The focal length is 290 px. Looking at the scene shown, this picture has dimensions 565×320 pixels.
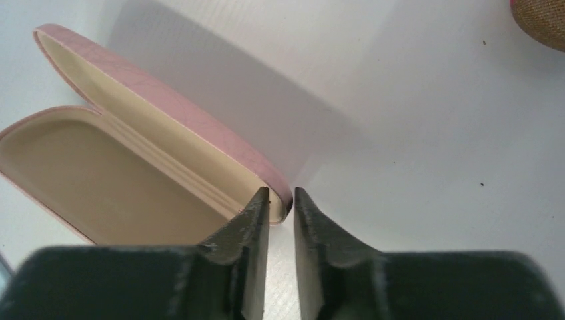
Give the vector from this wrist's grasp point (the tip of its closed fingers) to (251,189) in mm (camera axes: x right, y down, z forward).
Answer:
(-16, -2, 3)

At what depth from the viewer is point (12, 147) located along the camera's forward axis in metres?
0.155

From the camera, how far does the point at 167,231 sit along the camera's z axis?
158 mm

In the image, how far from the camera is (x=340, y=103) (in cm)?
16.4

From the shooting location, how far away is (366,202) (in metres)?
0.165

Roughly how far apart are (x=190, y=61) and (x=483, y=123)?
0.564ft

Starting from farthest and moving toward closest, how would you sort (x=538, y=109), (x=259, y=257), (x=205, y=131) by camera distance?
(x=538, y=109)
(x=205, y=131)
(x=259, y=257)

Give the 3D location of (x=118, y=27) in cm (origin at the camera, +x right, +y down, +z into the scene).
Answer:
(-10.8, -8.7, 18.4)

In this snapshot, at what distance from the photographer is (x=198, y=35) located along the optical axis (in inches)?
6.91

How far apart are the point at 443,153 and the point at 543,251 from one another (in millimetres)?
73

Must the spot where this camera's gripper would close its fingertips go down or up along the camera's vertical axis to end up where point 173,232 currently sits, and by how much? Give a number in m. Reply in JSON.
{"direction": "down", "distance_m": 0.023}

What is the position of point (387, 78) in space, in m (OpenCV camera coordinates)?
(0.057, -0.045, 0.158)

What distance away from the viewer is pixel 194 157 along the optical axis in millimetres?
160

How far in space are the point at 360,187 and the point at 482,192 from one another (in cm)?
6.5

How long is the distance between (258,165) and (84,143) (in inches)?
4.67

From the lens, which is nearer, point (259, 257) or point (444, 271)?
point (444, 271)

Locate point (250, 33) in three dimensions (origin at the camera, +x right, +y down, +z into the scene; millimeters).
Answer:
(-20, -75, 170)

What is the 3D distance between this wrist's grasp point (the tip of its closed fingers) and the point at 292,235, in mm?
39

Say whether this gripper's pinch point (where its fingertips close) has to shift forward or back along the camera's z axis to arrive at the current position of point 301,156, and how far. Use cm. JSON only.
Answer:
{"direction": "forward", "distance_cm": 2.1}

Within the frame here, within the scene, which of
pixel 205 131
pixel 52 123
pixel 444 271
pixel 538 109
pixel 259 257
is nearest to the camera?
pixel 444 271

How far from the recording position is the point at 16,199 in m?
0.210

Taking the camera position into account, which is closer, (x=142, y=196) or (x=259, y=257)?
(x=259, y=257)

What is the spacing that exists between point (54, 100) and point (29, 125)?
4.3cm

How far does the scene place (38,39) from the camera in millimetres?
143

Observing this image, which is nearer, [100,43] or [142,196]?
[142,196]

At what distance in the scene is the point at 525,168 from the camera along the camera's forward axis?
149mm

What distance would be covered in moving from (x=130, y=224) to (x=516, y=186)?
0.207 meters
